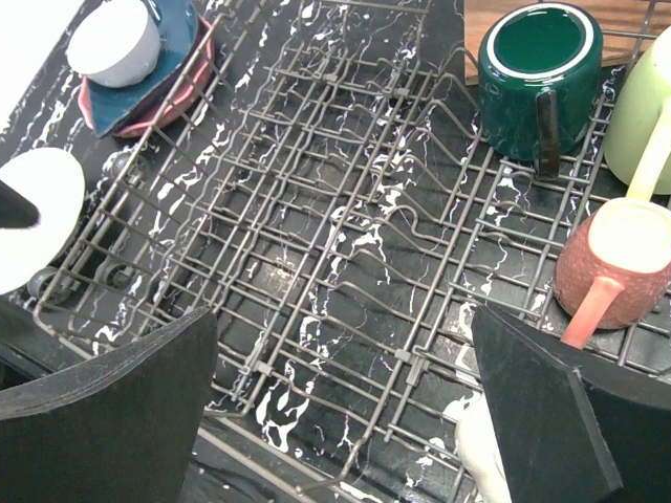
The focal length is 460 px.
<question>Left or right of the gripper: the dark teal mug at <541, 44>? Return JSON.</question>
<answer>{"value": "right"}</answer>
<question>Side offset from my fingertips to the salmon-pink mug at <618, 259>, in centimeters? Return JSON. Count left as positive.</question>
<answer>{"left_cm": -14.8}</answer>
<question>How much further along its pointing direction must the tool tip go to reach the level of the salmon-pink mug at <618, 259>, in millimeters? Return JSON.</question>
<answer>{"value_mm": 74}</answer>
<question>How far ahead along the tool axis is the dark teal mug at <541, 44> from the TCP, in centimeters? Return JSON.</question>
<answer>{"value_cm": 23.8}</answer>
